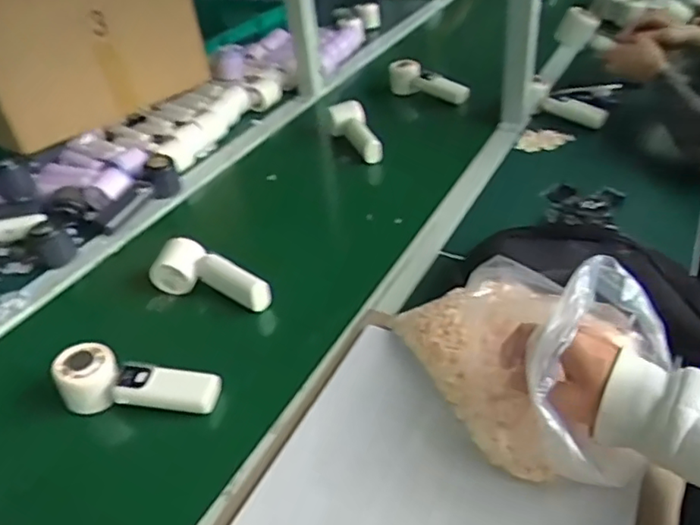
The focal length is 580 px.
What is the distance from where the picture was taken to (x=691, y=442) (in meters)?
0.425

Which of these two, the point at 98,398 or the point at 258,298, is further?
the point at 258,298

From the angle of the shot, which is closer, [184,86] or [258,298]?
[258,298]

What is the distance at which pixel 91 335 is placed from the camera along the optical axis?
29.28 inches

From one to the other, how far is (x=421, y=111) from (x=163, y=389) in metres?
0.805

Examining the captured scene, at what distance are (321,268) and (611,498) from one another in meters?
0.854

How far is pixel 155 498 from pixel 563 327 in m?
0.440

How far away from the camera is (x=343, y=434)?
0.545 metres

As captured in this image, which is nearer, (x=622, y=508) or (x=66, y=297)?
(x=622, y=508)

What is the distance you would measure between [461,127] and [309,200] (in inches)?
13.58

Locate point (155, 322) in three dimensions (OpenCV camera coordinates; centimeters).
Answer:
(-25.2, 7.8, 76.0)

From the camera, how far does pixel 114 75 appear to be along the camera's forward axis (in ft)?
3.412

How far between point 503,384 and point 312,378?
0.196 meters

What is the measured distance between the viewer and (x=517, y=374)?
51.4 centimetres

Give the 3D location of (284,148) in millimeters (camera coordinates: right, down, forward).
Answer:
(-130, -226, 1156)

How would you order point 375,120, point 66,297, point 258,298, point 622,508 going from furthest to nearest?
point 375,120 > point 66,297 > point 258,298 > point 622,508

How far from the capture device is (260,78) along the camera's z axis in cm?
120.1

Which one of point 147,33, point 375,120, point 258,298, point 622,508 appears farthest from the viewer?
point 375,120

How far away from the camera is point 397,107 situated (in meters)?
1.221

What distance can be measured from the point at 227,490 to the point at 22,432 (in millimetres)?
243

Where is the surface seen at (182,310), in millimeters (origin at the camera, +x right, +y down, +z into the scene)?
(-218, 63, 761)

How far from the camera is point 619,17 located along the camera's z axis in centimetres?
138.9

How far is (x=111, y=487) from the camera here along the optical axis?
59.1 cm
